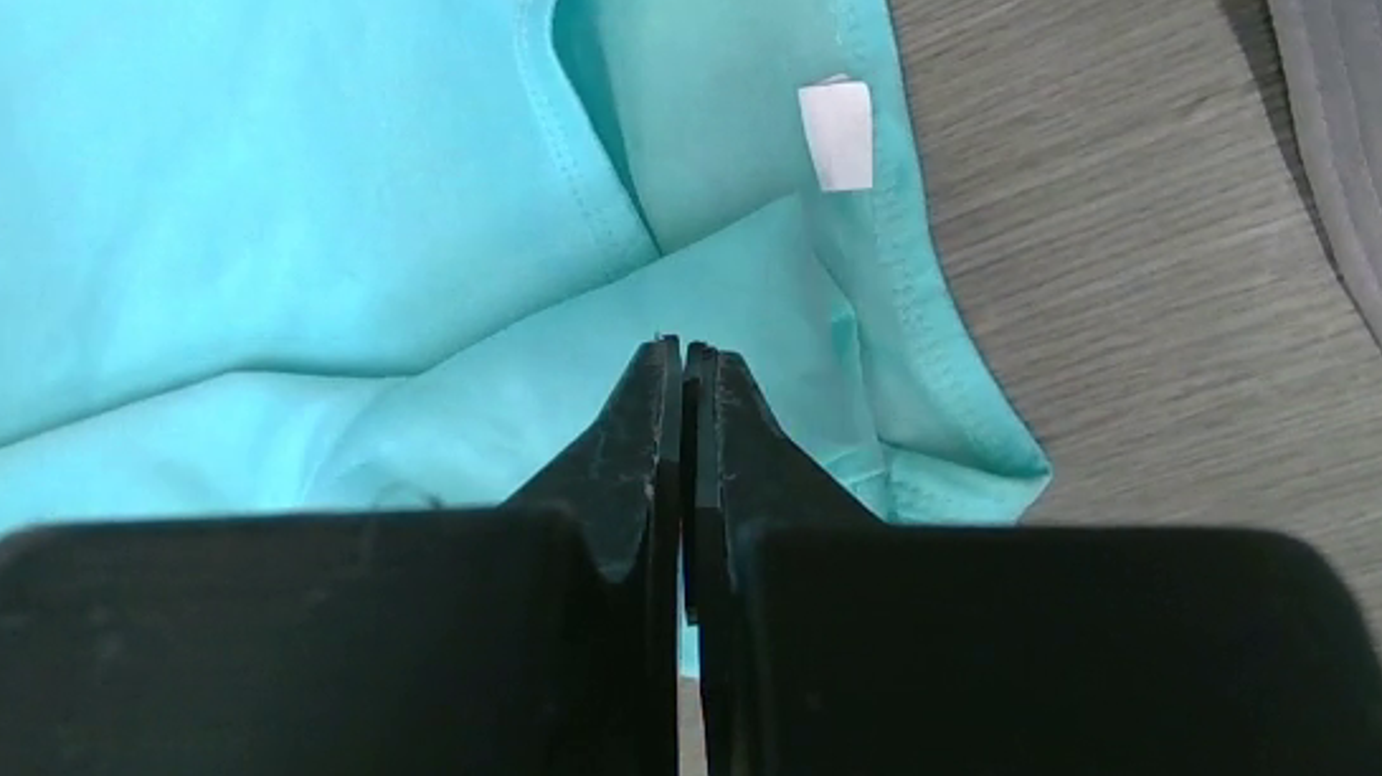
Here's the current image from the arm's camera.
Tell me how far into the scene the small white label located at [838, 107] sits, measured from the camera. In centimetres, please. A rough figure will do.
23 centimetres
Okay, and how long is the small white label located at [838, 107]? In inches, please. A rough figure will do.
1 inch
